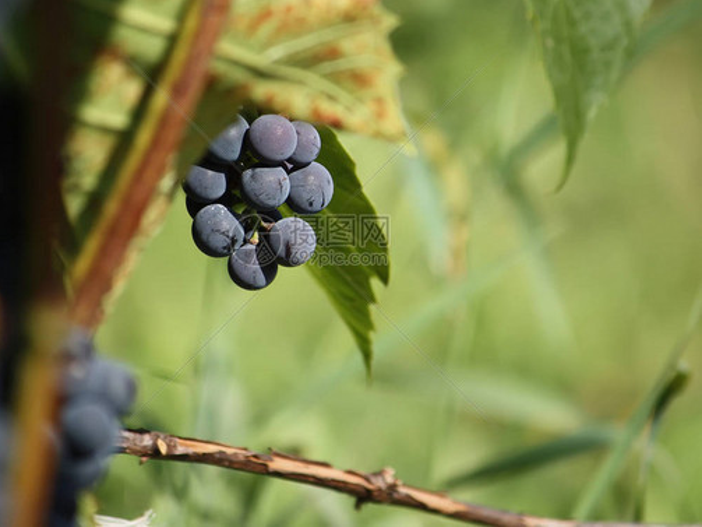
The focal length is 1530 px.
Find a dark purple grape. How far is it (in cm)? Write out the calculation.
Position in the image: (88, 427)
Opposite edges: (76, 399), (101, 452)
Span in the image = √((101 − 76)² + (452 − 399)²) = 59 px
Physical span ≈ 1.4 cm
Depth = focal length × physical span ÷ span in the image = 1530 × 1.4 ÷ 59 = 36.3 cm
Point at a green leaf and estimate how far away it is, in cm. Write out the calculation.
Position in the image: (348, 245)
Opposite edges: (331, 130), (367, 371)
Span in the image = √((367 − 331)² + (371 − 130)²) = 244 px
Physical span ≈ 6.8 cm
Depth = focal length × physical span ÷ span in the image = 1530 × 6.8 ÷ 244 = 42.6 cm
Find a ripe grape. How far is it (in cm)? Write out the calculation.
Position in the image: (110, 385)
Opposite edges: (91, 362), (130, 407)
Span in the image = √((130 − 91)² + (407 − 362)²) = 60 px
Physical span ≈ 1.4 cm
Depth = focal length × physical span ÷ span in the image = 1530 × 1.4 ÷ 60 = 35.7 cm
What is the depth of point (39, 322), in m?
0.269
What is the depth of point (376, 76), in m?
0.380
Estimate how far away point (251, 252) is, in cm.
41.9
